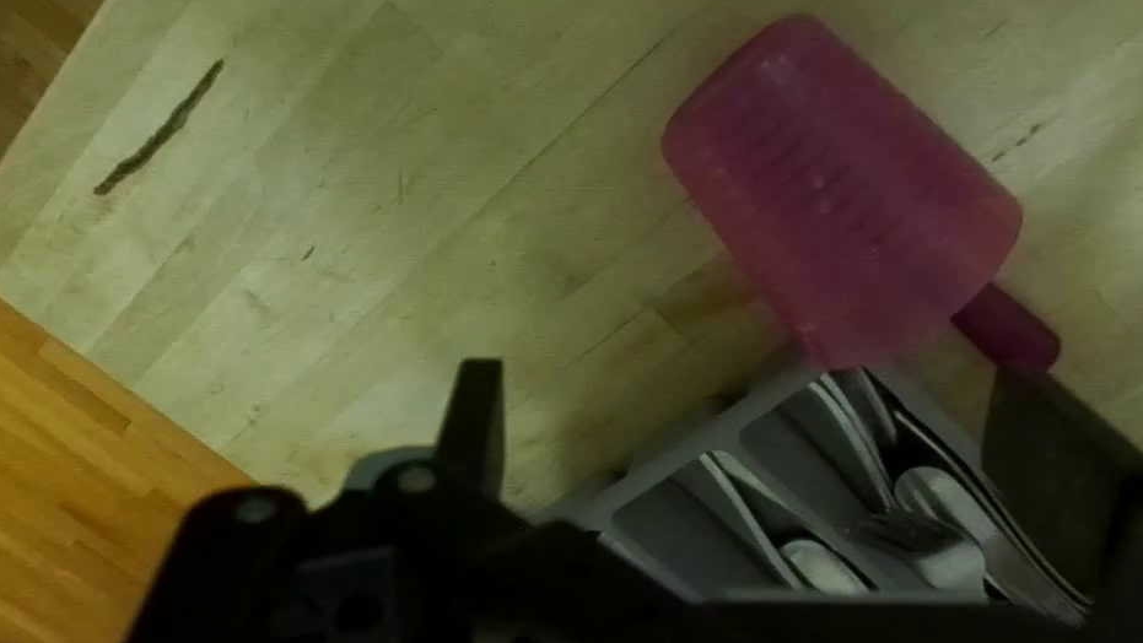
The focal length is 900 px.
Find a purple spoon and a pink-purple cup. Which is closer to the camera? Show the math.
Purple spoon: pixel (1007, 330), depth ≈ 31.2 cm
Pink-purple cup: pixel (842, 194), depth ≈ 23.4 cm
Depths: 23.4 < 31.2
Answer: pink-purple cup
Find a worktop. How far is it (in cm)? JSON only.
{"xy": [368, 171], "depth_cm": 32.4}
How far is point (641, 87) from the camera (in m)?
0.29
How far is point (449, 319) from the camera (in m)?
0.35
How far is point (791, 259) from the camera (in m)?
0.24
